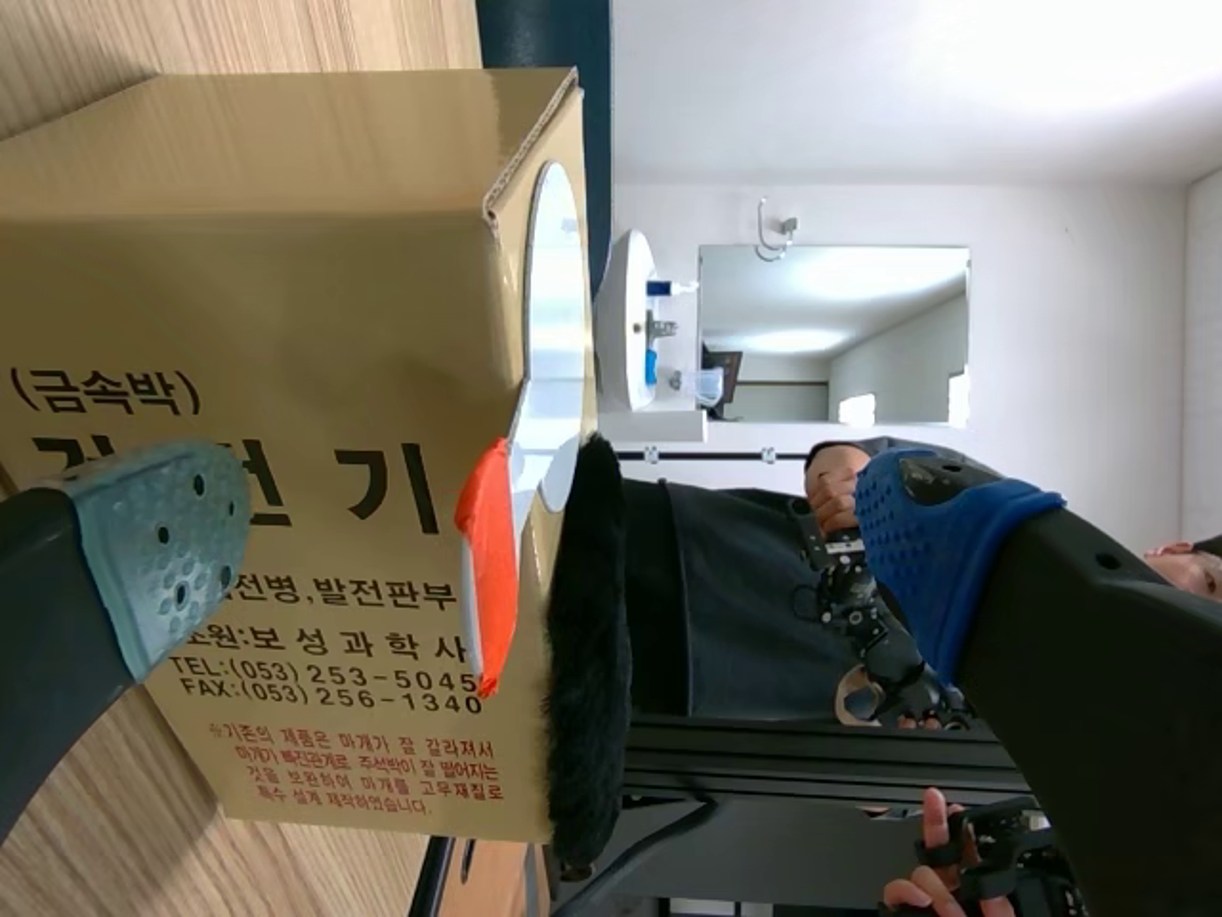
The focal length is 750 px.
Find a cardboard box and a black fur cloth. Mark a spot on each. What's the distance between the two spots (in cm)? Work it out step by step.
Cardboard box: pixel (270, 266), depth ≈ 10.9 cm
Black fur cloth: pixel (587, 619), depth ≈ 15.9 cm
Difference across the image ≈ 7.7 cm
Depth difference = 15.9 − 10.9 = 5.0 cm
Total distance = √(difference across the image² + depth difference²) = √(7.7² + 5.0²) = 9.2 cm
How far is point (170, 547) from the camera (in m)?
0.092
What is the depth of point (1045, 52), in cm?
180.9
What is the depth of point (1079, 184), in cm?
250.4
